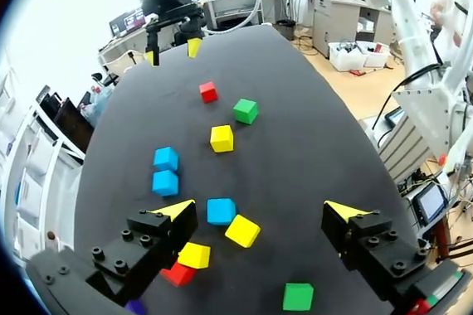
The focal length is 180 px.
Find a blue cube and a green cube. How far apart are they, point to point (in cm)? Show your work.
Blue cube: at (220, 208), depth ≈ 19.8 cm
Green cube: at (246, 110), depth ≈ 29.0 cm
Offset in the image plane ≈ 13.5 cm
Depth offset = 29.0 - 19.8 = 9.2 cm
Straight-line distance = √(offset in the image plane² + depth offset²) = √(13.5² + 9.2²) = 16.3 cm
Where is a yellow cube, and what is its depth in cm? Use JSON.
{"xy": [242, 230], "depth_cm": 18.0}
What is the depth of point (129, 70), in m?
0.575
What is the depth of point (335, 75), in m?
1.604
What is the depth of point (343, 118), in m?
0.301
